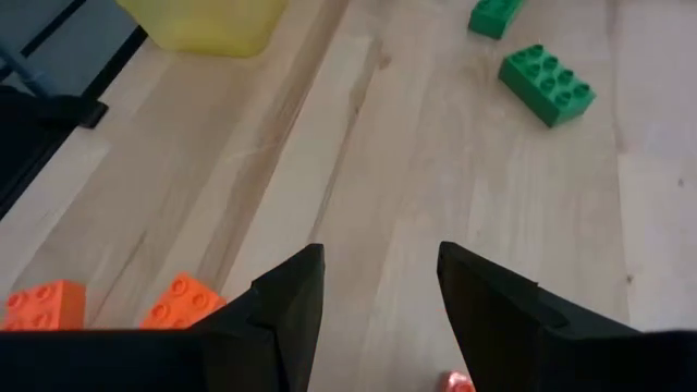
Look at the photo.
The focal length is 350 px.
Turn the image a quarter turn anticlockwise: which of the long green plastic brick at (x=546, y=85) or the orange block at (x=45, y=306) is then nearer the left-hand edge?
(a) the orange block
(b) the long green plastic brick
b
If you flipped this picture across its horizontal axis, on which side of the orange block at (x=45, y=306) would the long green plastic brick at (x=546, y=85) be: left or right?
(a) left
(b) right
b
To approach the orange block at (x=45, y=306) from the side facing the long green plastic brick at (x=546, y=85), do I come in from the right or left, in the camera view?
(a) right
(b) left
a
